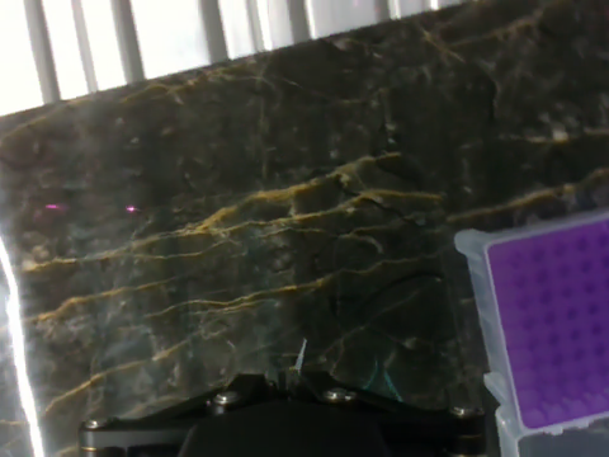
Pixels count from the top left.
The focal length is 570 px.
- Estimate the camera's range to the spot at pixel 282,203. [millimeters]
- Close to 265 mm.
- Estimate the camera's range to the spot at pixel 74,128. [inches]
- Close to 10.2 in.
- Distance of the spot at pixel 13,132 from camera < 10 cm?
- No.
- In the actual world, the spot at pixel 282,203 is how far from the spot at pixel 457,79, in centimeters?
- 9.8 cm or so.
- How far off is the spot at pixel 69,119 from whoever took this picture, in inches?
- 10.2 in, roughly.
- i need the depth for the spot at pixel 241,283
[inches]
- Looks like 10.6 in.
